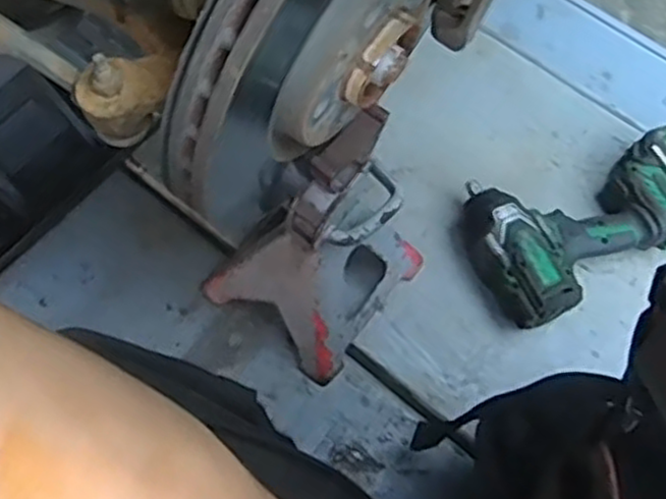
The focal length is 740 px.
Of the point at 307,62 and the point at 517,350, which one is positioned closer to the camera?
the point at 307,62

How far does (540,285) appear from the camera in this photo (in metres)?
0.792

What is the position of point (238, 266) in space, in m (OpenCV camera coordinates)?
(-0.096, 0.017, 0.750)

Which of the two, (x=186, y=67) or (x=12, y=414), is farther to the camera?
(x=186, y=67)

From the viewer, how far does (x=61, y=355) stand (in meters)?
0.265

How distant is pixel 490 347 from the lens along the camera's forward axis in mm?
822

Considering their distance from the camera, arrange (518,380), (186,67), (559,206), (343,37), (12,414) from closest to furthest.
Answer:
(12,414) → (186,67) → (343,37) → (518,380) → (559,206)

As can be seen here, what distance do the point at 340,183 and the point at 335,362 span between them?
0.779 feet

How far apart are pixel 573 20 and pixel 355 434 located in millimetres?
642

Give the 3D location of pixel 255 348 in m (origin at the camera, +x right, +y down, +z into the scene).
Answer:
(-0.086, 0.108, 0.807)

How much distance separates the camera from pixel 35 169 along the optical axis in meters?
1.034

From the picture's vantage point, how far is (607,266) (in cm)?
87.7

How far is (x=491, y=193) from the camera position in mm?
855

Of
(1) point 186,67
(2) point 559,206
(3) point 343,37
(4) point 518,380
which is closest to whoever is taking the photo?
(1) point 186,67

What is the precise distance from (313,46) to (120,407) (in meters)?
0.245

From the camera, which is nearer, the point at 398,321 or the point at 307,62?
the point at 307,62

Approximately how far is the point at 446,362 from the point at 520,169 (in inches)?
10.48

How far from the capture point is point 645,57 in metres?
1.019

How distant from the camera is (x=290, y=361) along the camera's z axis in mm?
798

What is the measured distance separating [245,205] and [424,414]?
320 mm

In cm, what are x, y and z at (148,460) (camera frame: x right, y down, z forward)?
(-6.7, 7.6, 26.4)

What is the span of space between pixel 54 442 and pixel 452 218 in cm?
68.2

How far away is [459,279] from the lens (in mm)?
849
